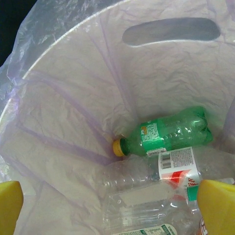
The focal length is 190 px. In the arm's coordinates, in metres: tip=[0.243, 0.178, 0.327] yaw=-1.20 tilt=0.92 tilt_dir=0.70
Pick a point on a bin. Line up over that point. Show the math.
Bin: at (72, 88)
Spot straight below the gripper: (162, 195)
Error right in the image ≈ -0.077 m
Error up in the image ≈ 0.119 m
Image right, in the arm's axes = (cos(yaw), sin(yaw)) = (cos(-1.20), sin(-1.20)) = (0.362, -0.932)
Image up, in the arm's axes = (-sin(yaw), cos(yaw)) = (0.932, 0.362)
Move = error right · image right + error up · image up = -0.077 · (0.362, -0.932) + 0.119 · (0.932, 0.362) = (0.083, 0.115) m
Target = tip + move = (0.243, 0.178) + (0.083, 0.115) = (0.326, 0.293) m
Length of the move = √(0.083² + 0.115²) = 0.142 m
Lined up to begin with (within 0.02 m)? 0.142 ≥ 0.02, so no
